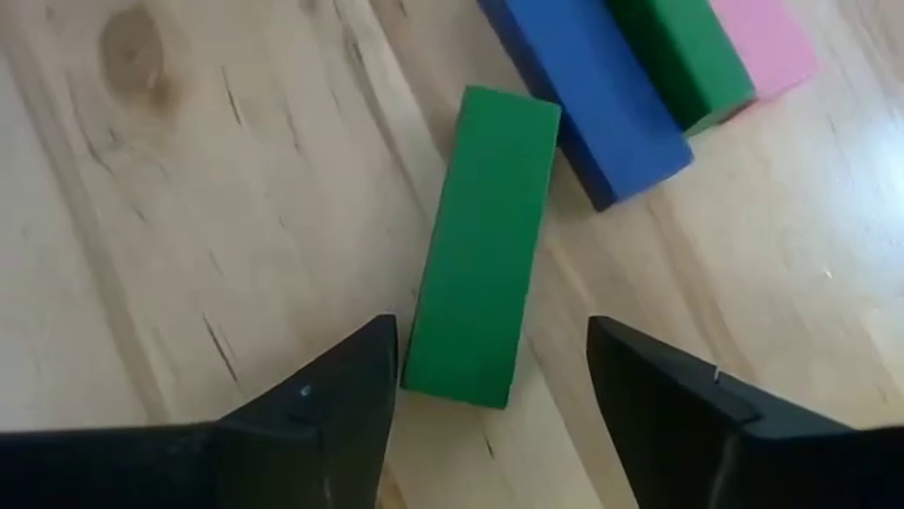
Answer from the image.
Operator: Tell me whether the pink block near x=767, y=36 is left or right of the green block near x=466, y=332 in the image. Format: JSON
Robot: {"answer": "right"}
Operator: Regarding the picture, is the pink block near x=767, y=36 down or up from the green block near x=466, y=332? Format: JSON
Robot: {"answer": "up"}
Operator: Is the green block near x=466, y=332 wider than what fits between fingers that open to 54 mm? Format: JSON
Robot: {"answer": false}
